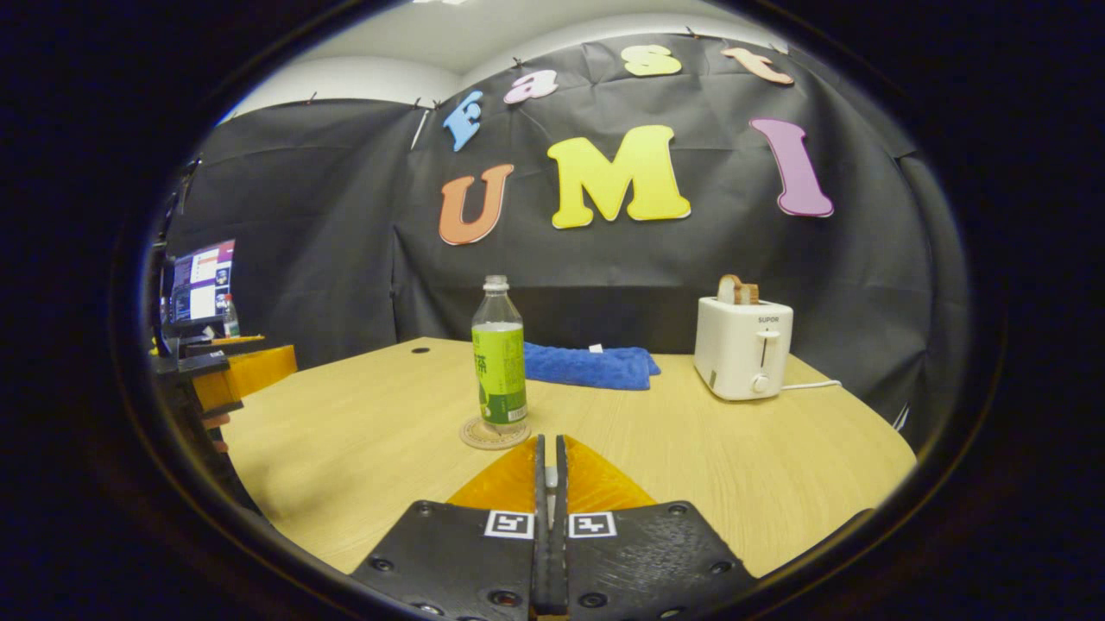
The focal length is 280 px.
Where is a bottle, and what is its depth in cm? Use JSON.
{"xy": [496, 322], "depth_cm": 29.6}
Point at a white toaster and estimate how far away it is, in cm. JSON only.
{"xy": [742, 339], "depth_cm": 34.9}
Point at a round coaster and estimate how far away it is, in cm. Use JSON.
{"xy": [481, 438], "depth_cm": 31.6}
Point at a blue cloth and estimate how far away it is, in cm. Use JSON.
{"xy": [619, 369], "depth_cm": 54.3}
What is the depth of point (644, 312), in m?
0.672
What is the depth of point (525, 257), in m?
0.810
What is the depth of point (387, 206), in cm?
109.5
